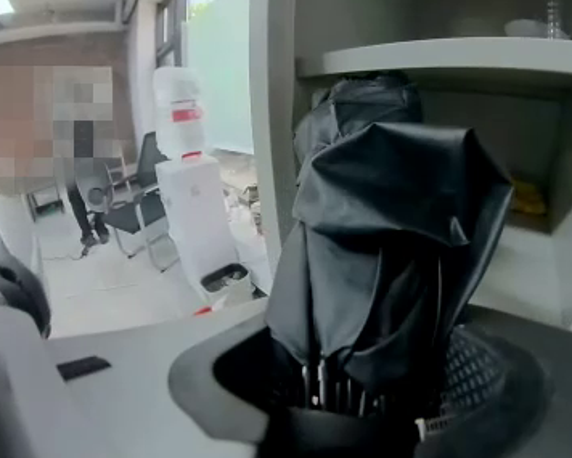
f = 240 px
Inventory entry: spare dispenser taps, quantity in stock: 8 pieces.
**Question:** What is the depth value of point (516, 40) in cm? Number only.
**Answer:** 7.0

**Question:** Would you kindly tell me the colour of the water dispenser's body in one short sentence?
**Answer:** The water dispenser's body is white.

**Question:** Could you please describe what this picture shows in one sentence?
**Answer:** A folded item of dark fabric with thin metal ribs is seen up close in front of a shelving unit, with a water dispenser, chairs and a blurred-out area in the room behind.

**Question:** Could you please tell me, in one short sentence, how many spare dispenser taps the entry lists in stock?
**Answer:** The entry lists 8 pieces in stock.

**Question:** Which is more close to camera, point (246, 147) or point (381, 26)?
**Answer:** point (381, 26)

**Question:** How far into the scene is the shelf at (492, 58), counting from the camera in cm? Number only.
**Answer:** 8.7

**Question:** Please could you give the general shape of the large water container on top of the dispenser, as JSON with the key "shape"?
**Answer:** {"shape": "cylindrical"}

